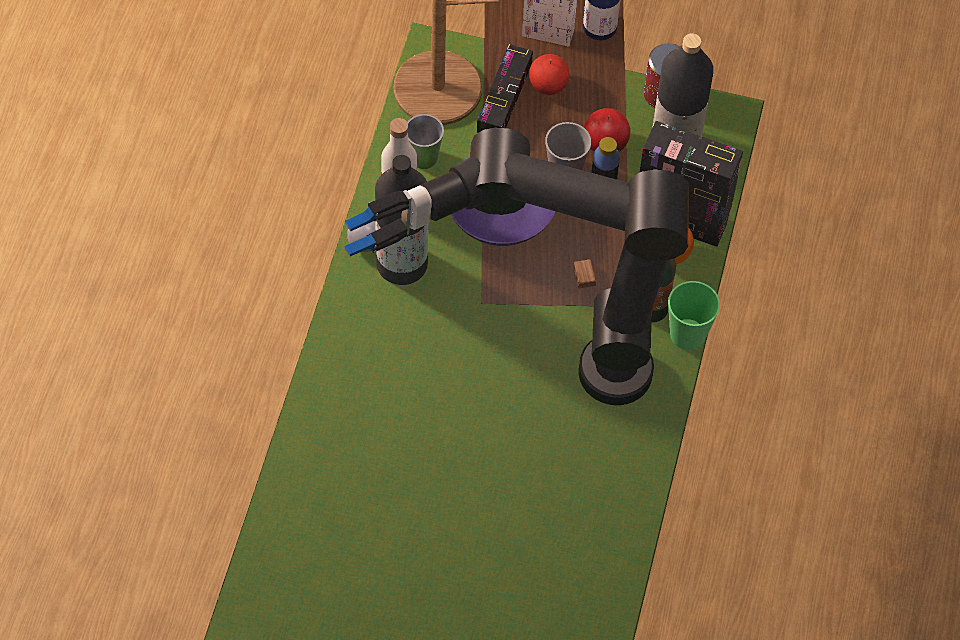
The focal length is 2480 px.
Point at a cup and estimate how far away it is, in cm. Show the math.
Location: (425, 139)
Edges: (424, 114), (427, 168)
Span in pixels = √((427 − 424)² + (168 − 114)²) = 54 px
Actual span ≈ 9.4 cm
Depth = focal length × actual span / span in pixels = 2480 × 9.4 / 54 = 431.7 cm
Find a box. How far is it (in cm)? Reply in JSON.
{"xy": [701, 172], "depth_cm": 411.2}
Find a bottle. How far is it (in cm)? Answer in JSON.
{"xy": [606, 158], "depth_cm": 425.1}
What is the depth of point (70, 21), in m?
5.55
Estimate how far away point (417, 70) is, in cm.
443.5
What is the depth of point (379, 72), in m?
5.50
